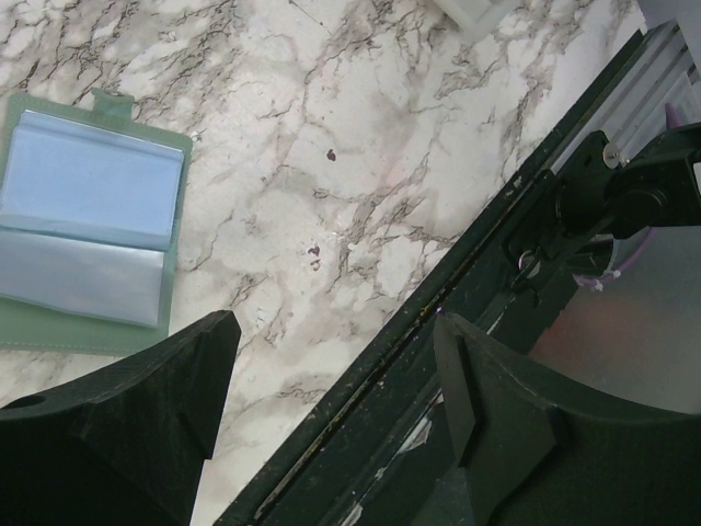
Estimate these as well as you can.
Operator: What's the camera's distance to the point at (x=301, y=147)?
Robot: About 34.0 cm
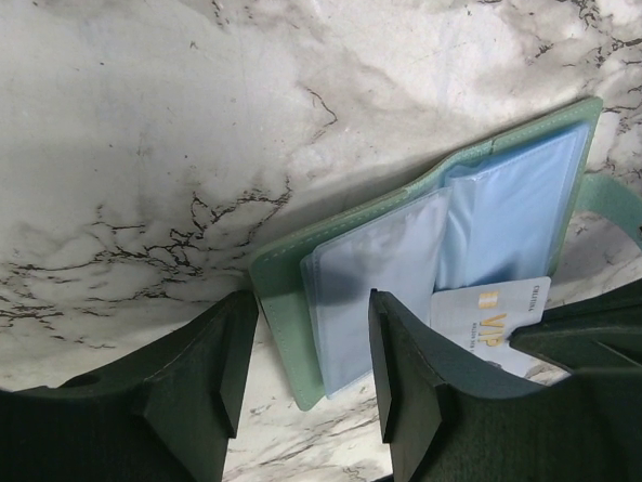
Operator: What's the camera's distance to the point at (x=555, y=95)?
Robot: About 16.5 cm
